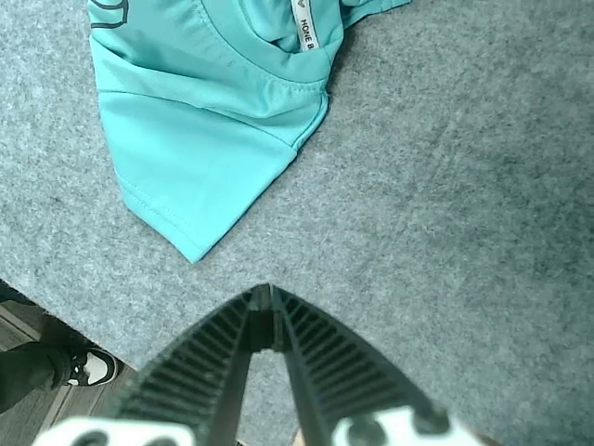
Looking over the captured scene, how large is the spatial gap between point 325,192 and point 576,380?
0.183m

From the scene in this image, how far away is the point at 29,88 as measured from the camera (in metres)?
0.308

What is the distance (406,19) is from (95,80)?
214mm

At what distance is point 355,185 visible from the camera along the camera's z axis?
26.4 cm

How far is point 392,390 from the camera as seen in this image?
88 millimetres

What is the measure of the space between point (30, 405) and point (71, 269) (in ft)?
4.062

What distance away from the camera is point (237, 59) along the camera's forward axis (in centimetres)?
24.5

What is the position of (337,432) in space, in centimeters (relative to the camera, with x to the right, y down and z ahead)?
(0.8, 3.8, 7.6)

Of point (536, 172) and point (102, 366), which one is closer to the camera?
point (536, 172)

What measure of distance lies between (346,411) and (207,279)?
217 mm

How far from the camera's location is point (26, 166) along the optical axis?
311mm

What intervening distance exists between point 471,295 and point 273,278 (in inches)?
4.86

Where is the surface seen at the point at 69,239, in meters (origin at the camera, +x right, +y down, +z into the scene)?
(-0.165, 0.011, 0.307)

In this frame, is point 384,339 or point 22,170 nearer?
point 384,339

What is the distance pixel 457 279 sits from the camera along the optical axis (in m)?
0.253

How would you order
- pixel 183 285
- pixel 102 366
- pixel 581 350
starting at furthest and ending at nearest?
pixel 102 366 > pixel 183 285 > pixel 581 350

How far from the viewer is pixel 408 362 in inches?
10.17

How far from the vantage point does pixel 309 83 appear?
0.816 feet

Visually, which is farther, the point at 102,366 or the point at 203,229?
the point at 102,366

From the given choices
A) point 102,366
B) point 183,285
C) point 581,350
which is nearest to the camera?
point 581,350

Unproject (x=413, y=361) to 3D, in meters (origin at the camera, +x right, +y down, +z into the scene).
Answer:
(0.072, 0.084, 0.258)

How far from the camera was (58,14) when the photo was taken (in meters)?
0.301

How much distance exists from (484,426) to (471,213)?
4.97 inches
